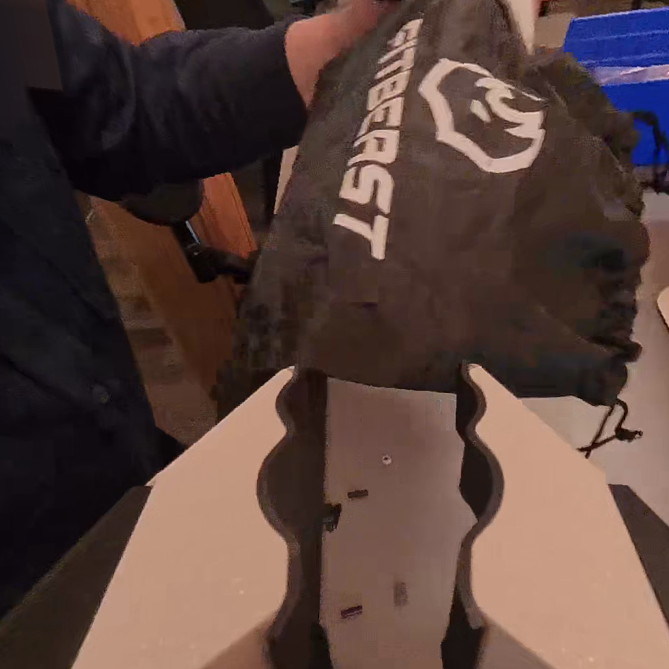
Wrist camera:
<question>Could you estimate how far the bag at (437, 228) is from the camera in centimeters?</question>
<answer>16.2 centimeters</answer>
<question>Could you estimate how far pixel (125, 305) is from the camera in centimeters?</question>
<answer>255.0 centimeters</answer>
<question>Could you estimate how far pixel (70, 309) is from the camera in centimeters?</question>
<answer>37.7 centimeters</answer>
